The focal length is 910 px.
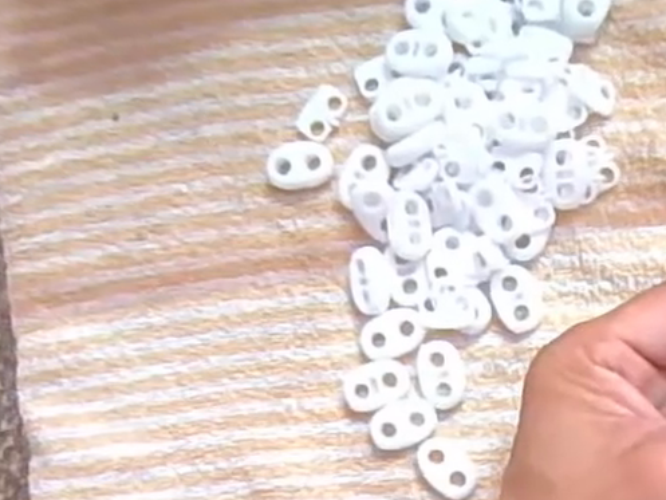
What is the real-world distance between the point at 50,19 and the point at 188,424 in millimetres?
146

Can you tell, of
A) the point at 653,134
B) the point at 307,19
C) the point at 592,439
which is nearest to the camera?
the point at 592,439

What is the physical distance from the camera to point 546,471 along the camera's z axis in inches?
8.74

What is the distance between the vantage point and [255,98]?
328mm

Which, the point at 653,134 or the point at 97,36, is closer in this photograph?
the point at 653,134

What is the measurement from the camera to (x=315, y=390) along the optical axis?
313 mm

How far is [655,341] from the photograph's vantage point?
233mm

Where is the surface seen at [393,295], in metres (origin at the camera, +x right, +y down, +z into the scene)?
(0.020, 0.015, 0.303)

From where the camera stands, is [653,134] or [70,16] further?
[70,16]

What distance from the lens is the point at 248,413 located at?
0.316m

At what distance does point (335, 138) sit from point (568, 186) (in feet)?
0.267

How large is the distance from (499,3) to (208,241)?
127mm

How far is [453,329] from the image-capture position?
296mm

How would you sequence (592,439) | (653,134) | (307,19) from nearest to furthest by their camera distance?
(592,439), (653,134), (307,19)

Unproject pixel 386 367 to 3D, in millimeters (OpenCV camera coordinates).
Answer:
(18, 39, 303)

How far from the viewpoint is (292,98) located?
1.066 feet

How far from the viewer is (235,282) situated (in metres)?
0.323

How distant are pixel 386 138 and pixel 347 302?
56 millimetres

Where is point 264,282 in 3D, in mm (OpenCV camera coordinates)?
(-23, 12, 321)

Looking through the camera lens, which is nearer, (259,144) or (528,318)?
(528,318)

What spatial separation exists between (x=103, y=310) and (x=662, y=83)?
0.675ft

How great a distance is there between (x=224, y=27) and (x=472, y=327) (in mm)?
134

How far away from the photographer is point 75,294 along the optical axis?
13.31 inches
